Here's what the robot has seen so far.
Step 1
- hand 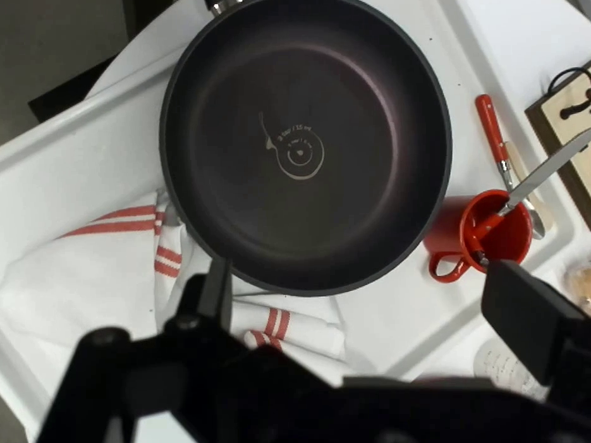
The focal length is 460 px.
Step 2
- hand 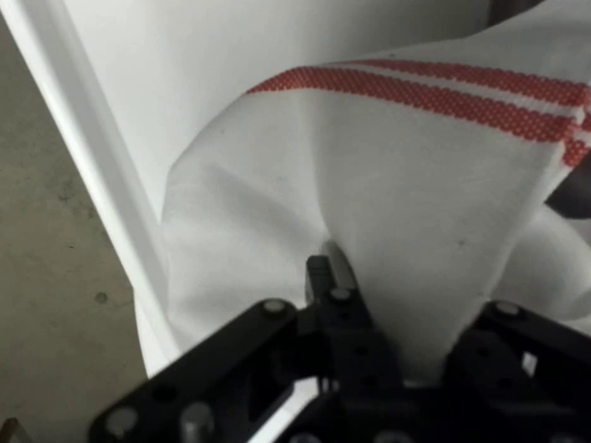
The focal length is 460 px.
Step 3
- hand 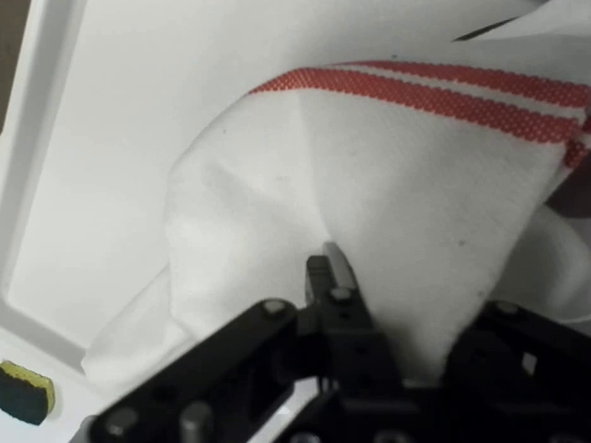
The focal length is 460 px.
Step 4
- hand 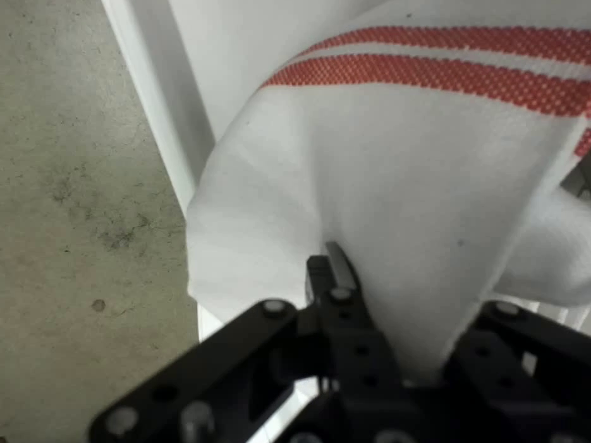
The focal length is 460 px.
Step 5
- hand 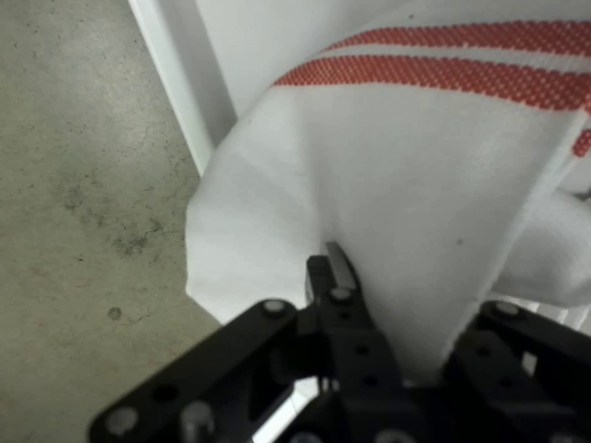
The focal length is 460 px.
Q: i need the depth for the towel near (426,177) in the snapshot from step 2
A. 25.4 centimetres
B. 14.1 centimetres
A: B.
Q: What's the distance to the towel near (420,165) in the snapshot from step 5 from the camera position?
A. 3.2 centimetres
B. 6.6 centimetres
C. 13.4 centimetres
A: C.
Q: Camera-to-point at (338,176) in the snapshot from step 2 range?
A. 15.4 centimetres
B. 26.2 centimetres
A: A.
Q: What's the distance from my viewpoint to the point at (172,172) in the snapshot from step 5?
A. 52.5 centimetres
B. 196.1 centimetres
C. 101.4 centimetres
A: C.
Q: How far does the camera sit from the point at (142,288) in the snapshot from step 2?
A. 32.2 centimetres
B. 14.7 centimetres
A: A.
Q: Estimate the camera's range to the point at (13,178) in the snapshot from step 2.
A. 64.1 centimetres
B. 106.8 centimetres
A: B.
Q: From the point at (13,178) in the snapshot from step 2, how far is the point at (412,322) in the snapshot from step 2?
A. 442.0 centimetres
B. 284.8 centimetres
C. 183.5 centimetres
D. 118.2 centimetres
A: D.
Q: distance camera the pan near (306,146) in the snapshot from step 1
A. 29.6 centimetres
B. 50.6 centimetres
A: B.
